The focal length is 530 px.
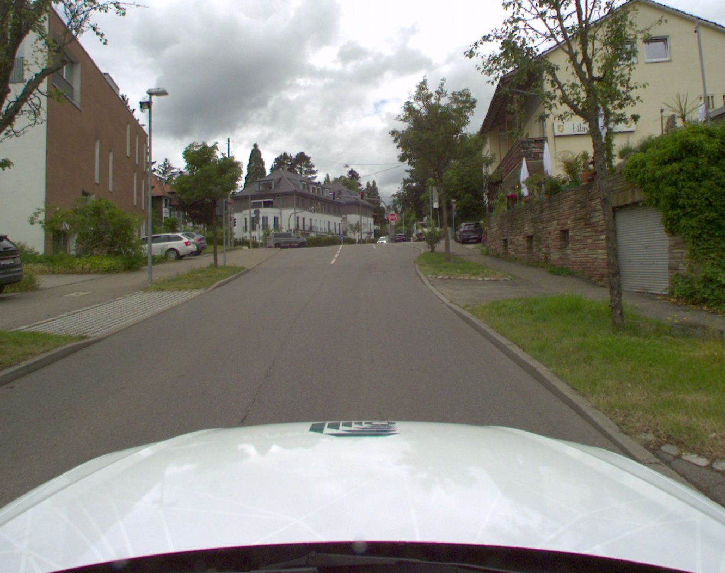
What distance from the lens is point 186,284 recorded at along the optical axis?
1487 cm

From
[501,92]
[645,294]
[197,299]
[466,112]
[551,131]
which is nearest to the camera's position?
[501,92]

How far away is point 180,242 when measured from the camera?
2761cm

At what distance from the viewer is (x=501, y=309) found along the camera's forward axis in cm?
834

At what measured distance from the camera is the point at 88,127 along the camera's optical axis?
89.8ft

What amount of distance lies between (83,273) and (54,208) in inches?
105

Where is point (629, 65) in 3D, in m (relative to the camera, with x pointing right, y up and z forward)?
(2.95, 2.42, 5.68)

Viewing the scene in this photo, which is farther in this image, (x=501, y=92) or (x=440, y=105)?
(x=440, y=105)

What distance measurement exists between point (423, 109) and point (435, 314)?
407 inches

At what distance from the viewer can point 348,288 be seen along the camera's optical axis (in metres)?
13.3

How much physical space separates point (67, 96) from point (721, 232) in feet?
37.0

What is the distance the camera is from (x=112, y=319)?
9675mm

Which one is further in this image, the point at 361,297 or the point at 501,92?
the point at 361,297

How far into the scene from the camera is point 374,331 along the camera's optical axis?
25.5ft

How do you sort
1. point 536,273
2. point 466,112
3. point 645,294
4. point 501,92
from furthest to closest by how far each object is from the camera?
1. point 466,112
2. point 536,273
3. point 645,294
4. point 501,92

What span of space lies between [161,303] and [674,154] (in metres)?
10.8

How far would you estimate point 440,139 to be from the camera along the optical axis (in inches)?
630

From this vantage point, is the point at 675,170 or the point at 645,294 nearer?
the point at 675,170

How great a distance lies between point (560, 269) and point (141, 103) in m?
13.6

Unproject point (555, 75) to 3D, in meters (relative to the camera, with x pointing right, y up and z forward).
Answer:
(2.42, 2.62, 6.44)

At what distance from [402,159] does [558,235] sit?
20.5ft

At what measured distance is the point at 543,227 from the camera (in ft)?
57.2

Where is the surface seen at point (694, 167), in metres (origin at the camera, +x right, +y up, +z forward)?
(5.95, 2.14, 9.48)
